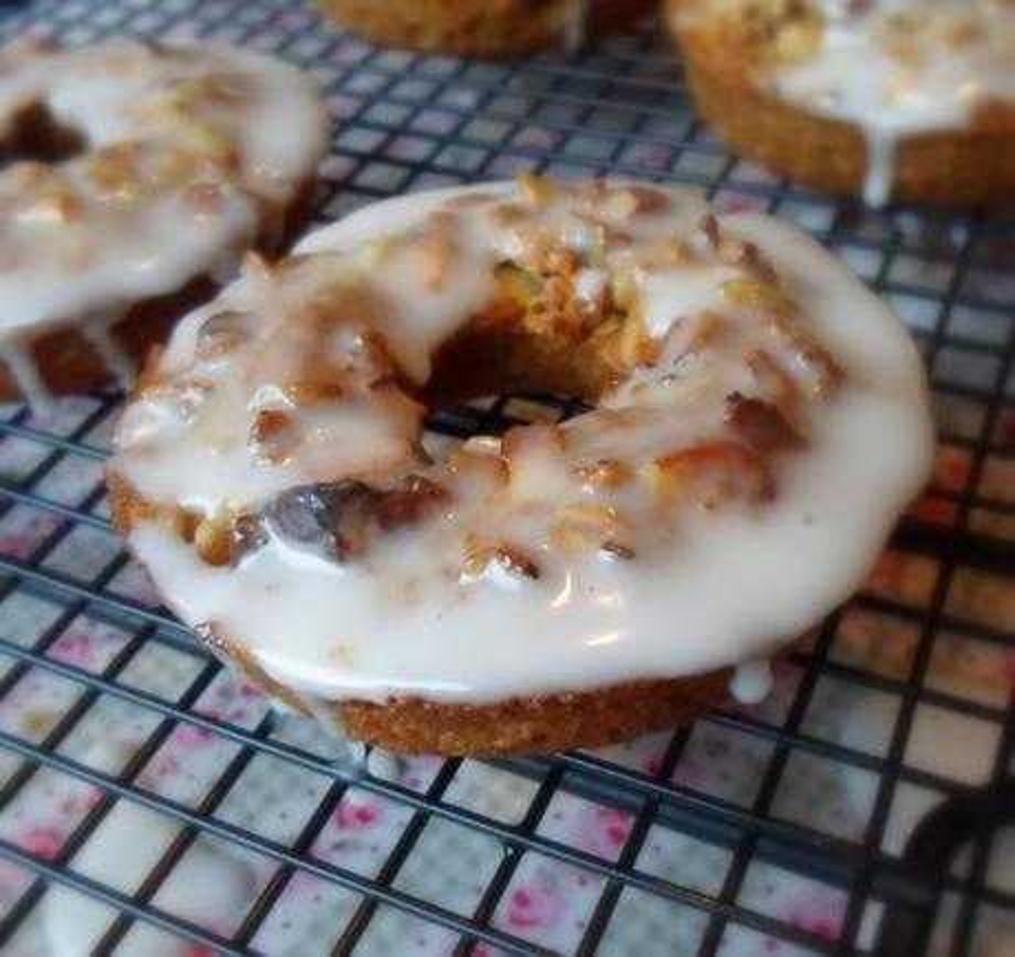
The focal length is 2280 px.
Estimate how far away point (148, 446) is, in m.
0.243
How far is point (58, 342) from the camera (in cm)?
28.2
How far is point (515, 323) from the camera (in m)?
0.261
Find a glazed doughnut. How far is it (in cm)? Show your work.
Location: (526, 514)
Endpoints: (115, 514), (923, 415)
Size in the image = √((923 − 115)² + (514 − 415)²) = 814 px
Real size ≈ 8.3 cm
Depth = focal length × real size ÷ size in the image = 2280 × 8.3 ÷ 814 = 23.2 cm
